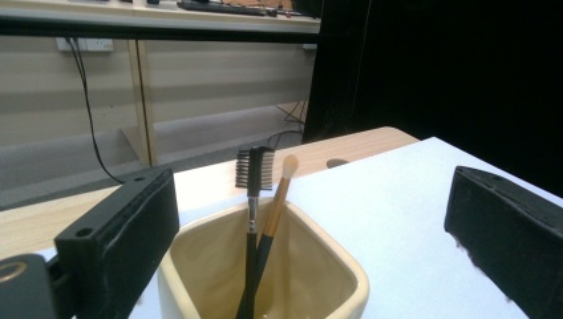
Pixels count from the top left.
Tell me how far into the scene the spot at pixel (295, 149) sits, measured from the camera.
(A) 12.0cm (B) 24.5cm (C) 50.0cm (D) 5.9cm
C
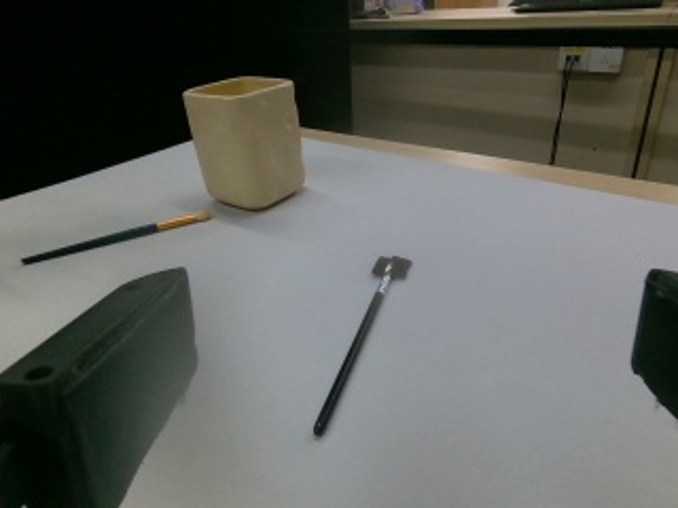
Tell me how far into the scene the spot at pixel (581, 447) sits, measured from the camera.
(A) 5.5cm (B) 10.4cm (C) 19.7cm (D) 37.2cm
C
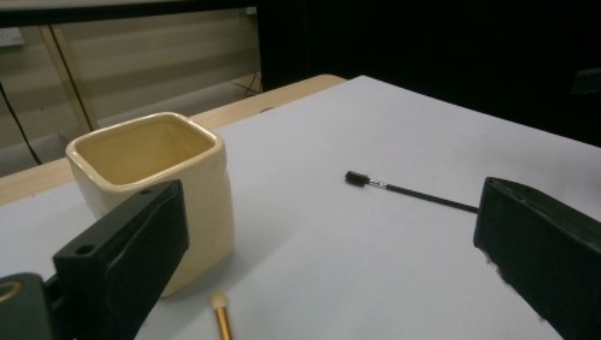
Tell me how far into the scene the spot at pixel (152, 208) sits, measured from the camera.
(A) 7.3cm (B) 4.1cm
A
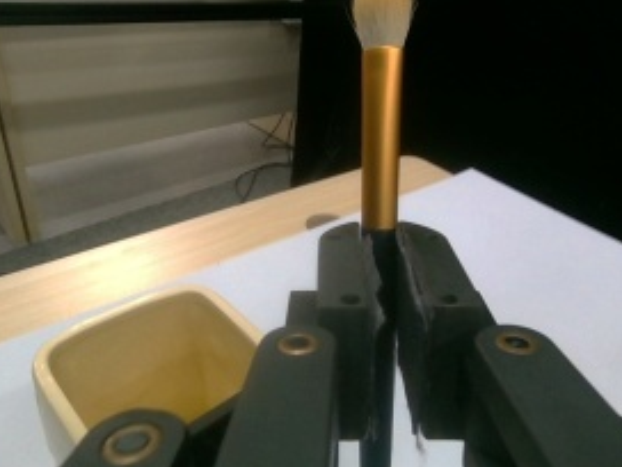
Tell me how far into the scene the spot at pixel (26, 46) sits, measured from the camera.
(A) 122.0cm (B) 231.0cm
A
